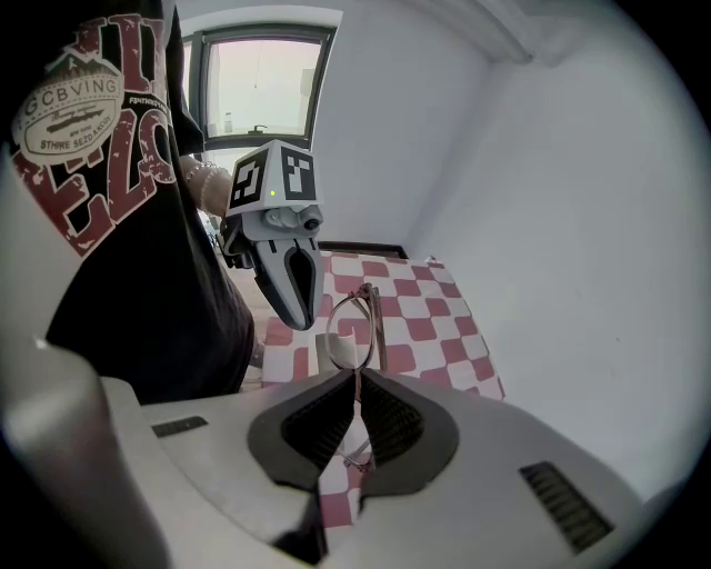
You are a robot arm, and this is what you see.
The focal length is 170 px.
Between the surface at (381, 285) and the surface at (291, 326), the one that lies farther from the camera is the surface at (381, 285).
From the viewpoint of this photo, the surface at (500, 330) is 81.4 centimetres away.
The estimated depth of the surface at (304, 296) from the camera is 19.5 centimetres.
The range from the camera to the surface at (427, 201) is 139.6 centimetres.
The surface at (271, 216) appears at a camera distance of 15.5 centimetres.
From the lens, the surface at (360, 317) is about 40.0 centimetres away.
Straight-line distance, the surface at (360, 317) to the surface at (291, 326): 24.0 centimetres.
